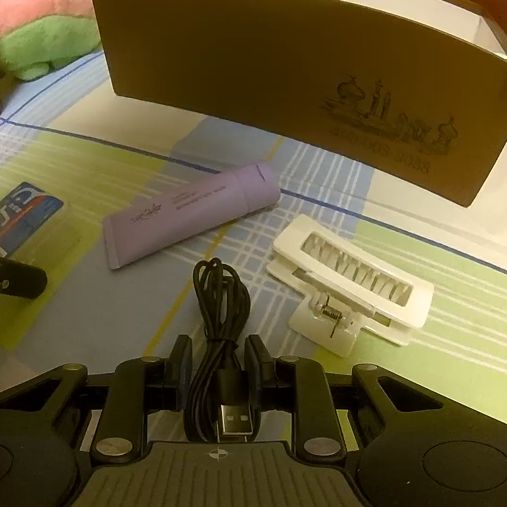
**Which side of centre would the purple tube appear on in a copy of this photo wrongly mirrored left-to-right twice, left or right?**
Left

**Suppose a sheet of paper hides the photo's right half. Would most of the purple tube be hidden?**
No

